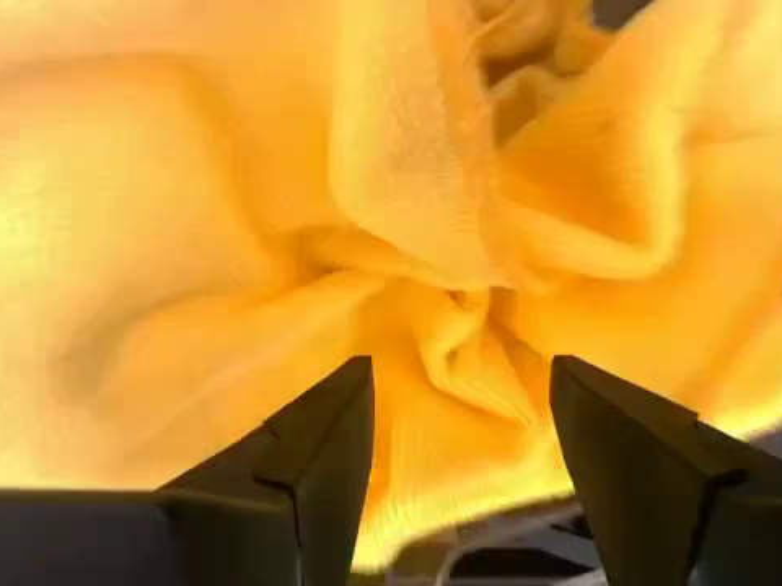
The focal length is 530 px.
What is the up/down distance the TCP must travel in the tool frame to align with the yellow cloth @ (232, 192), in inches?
Looks like 1.3 inches up.
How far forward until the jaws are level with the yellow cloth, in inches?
Still 2.0 inches.
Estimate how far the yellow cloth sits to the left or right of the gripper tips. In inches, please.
2.4 inches left or so.
